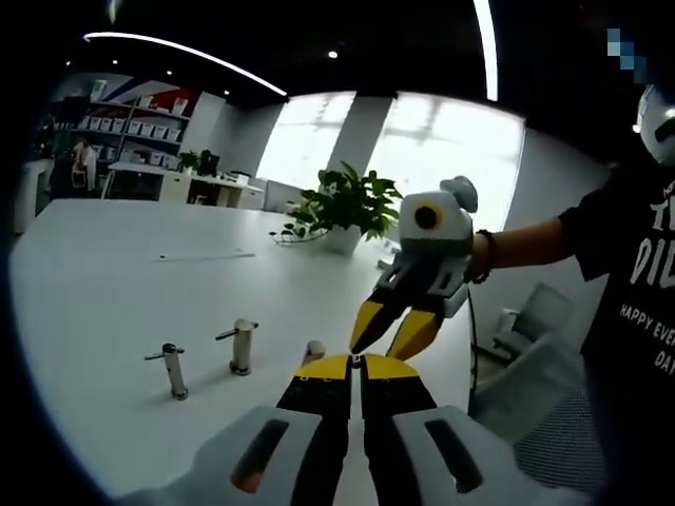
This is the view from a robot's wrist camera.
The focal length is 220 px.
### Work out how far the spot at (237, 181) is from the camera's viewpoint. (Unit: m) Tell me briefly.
Maybe 3.31 metres.

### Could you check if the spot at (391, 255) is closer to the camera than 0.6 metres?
No.

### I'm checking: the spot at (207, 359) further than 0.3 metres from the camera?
No.

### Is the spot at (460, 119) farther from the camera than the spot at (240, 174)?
No.

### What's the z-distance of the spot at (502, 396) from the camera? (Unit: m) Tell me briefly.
About 0.22 metres.

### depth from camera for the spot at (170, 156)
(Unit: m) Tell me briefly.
3.17 metres, roughly.

